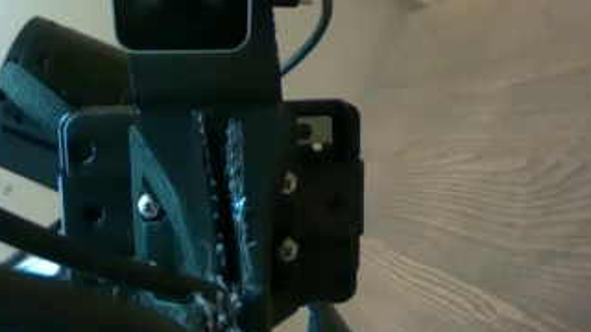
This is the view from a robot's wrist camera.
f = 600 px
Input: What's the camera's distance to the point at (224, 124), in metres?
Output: 0.179 meters
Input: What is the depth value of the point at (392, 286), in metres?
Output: 0.660 meters
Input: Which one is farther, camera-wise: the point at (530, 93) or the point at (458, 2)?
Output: the point at (458, 2)
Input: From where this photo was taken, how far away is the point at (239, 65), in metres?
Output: 0.184 meters
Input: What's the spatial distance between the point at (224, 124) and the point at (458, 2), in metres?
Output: 0.735 meters
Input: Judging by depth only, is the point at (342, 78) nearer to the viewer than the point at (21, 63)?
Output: no
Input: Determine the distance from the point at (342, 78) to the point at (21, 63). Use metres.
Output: 0.810 meters
